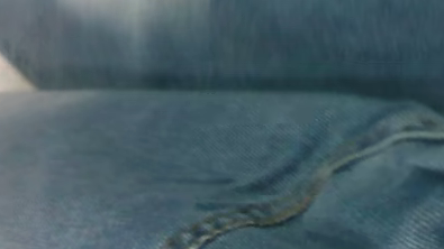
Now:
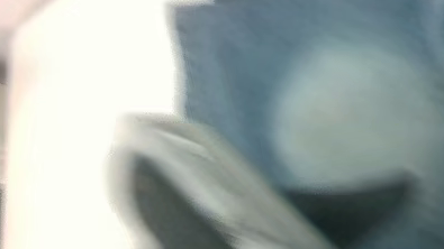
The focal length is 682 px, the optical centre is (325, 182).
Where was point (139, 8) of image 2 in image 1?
out of view
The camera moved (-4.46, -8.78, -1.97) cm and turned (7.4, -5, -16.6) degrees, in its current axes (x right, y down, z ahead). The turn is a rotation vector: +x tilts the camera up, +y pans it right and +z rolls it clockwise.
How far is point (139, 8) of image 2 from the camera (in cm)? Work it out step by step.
Match in image 1: out of view, so can't triangulate
Depth by eye ≈ 56.8 cm
